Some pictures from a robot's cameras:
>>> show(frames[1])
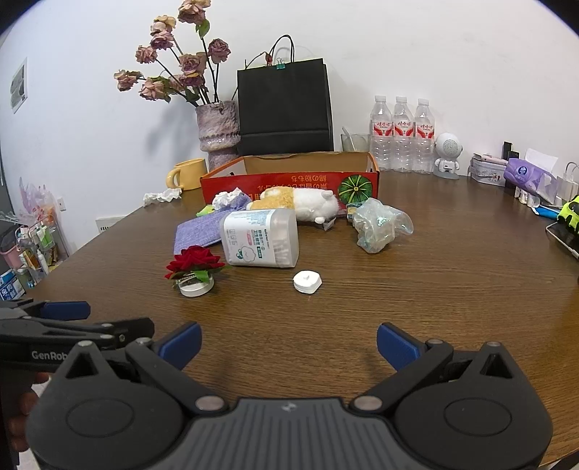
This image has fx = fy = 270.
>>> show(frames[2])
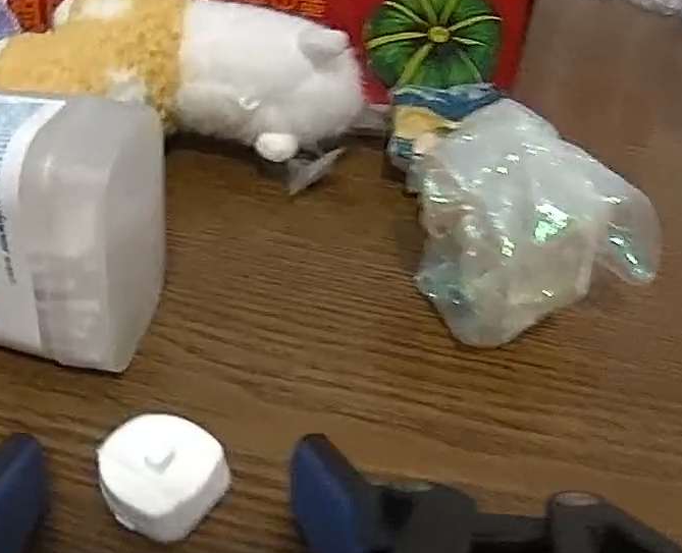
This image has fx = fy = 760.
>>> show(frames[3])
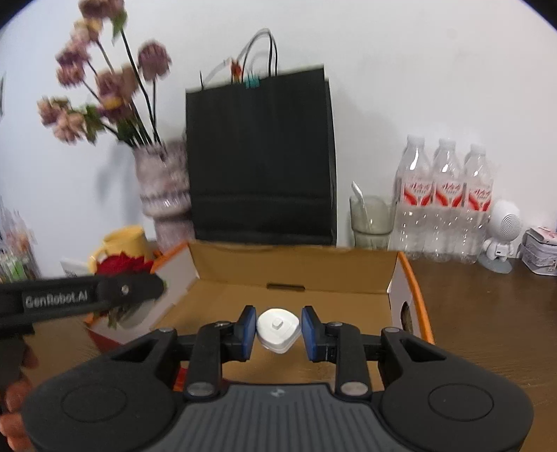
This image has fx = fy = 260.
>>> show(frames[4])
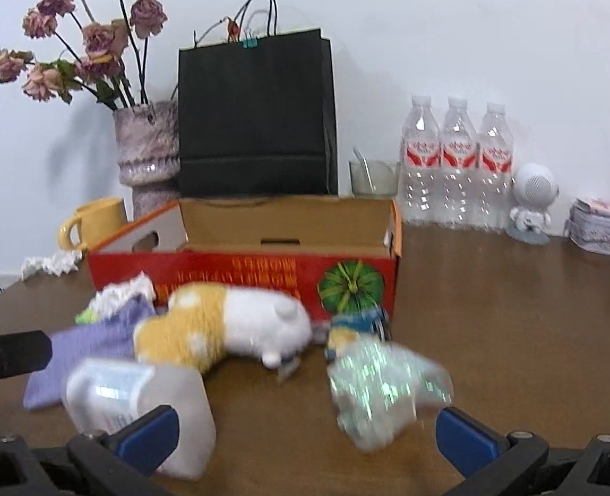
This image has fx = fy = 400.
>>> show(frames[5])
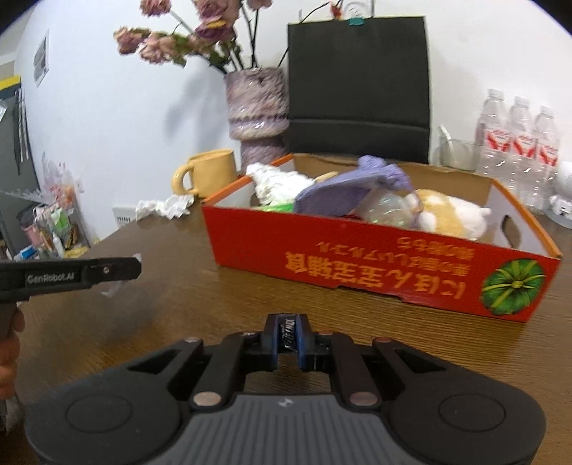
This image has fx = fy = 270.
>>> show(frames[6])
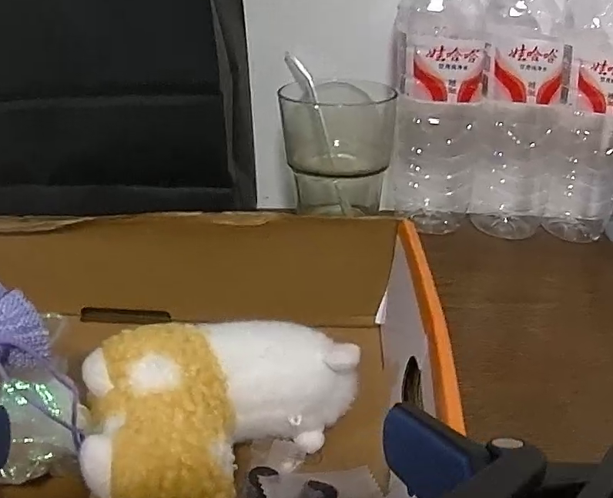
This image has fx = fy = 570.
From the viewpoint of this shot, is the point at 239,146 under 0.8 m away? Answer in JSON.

{"result": true}

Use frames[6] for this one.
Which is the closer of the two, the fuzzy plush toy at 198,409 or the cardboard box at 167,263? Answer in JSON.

{"result": "fuzzy plush toy"}

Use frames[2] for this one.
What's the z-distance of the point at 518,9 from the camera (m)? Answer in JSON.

{"result_m": 0.300}

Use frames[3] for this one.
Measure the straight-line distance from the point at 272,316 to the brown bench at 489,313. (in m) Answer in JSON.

{"result_m": 0.350}

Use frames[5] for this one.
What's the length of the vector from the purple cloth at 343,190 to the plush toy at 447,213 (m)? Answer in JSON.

{"result_m": 0.116}

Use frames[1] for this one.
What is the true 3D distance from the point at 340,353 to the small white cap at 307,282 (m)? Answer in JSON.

{"result_m": 0.091}

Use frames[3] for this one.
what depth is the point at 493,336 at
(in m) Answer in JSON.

{"result_m": 0.228}

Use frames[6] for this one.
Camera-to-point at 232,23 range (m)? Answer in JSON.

{"result_m": 0.362}

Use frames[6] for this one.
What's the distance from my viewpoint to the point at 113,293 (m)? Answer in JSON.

{"result_m": 0.331}

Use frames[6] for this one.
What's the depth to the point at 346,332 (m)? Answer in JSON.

{"result_m": 0.328}

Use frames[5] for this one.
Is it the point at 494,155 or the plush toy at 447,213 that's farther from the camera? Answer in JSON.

{"result": "point at 494,155"}

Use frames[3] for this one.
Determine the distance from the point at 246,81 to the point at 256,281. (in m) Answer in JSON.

{"result_m": 0.325}

